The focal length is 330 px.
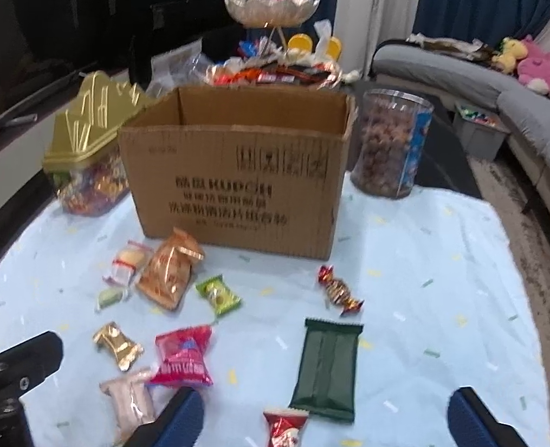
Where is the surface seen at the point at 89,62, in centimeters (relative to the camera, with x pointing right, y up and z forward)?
(-108.3, 97.8, 155.1)

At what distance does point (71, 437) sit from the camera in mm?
209

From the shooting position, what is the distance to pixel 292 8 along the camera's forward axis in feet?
1.876

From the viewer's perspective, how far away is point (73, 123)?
0.397 m

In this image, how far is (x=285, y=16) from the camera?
58.8 cm

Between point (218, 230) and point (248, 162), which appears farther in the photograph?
point (218, 230)

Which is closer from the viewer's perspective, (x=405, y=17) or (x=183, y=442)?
(x=183, y=442)

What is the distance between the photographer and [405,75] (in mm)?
1691

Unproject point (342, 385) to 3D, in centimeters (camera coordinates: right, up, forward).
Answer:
(5.3, -12.9, 24.1)

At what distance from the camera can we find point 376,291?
33.0 cm

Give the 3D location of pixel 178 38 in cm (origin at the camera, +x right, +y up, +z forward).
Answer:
(-62.5, 116.5, 178.4)

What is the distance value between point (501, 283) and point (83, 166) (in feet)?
1.832

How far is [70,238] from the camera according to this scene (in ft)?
1.377

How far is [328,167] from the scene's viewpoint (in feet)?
0.948

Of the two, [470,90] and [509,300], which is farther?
[470,90]

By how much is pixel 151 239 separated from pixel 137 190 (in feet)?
0.244

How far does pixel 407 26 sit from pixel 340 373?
2.720 m

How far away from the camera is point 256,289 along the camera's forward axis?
33.8 cm

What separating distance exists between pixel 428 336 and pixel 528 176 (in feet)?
4.387

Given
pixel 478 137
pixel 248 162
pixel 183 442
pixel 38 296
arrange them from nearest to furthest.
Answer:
pixel 183 442
pixel 248 162
pixel 38 296
pixel 478 137

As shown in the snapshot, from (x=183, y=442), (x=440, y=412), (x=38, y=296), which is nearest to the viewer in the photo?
(x=183, y=442)

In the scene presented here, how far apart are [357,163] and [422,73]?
5.130 ft

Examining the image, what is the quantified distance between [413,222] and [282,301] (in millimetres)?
216
